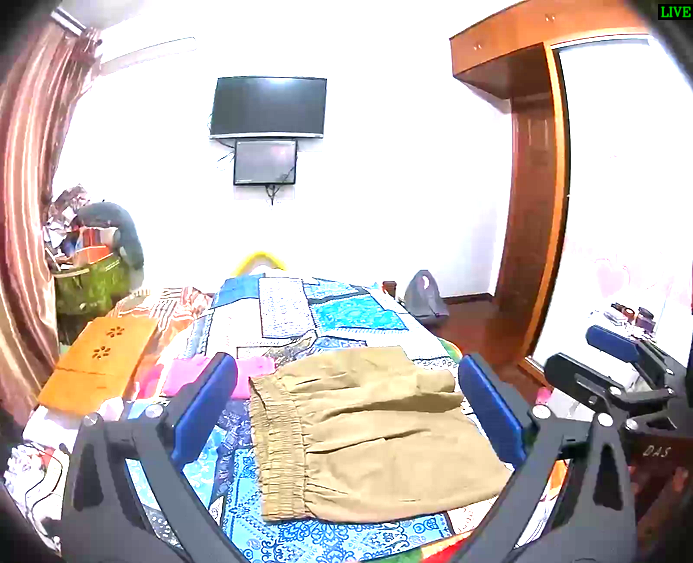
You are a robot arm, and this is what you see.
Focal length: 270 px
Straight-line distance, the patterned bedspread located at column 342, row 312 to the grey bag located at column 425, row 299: 1.18 metres.
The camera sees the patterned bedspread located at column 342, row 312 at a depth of 0.86 metres.
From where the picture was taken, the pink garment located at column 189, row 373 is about 0.51 metres away.
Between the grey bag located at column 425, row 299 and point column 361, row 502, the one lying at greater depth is the grey bag located at column 425, row 299.
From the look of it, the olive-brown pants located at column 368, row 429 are 0.34 metres from the camera.
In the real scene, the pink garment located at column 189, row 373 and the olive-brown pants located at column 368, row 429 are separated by 0.43 metres, point to point.
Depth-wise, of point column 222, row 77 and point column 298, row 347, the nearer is point column 298, row 347.
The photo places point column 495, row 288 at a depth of 2.37 metres.
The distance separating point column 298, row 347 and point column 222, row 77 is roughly 1.70 metres.
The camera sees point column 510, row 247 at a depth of 2.14 metres.
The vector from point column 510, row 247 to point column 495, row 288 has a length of 0.45 metres.
